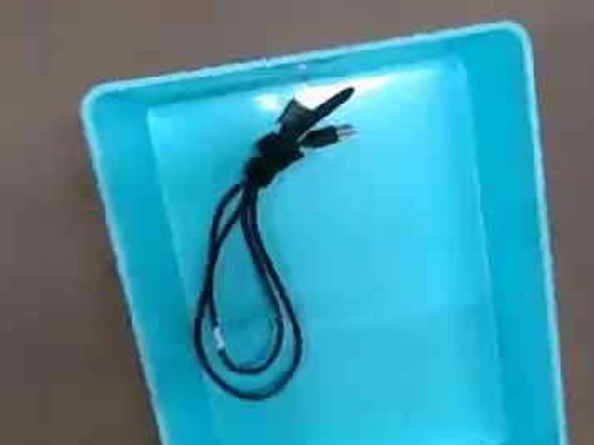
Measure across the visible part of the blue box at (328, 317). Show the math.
Actual size ≈ 24.9 cm
Endpoints: (138, 347), (553, 283)
Apparent size = √((553 - 138)² + (347 - 283)²) = 420 px
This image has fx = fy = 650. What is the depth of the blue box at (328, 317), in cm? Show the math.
Depth = focal length · actual size / apparent size = 650 · 24.9 / 420 = 38.5 cm
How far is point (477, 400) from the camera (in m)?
0.50
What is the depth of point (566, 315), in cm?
49.5
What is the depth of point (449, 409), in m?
0.50
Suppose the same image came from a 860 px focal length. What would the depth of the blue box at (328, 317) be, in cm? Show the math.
Depth = focal length · actual size / apparent size = 860 · 24.9 / 420 = 51.0 cm
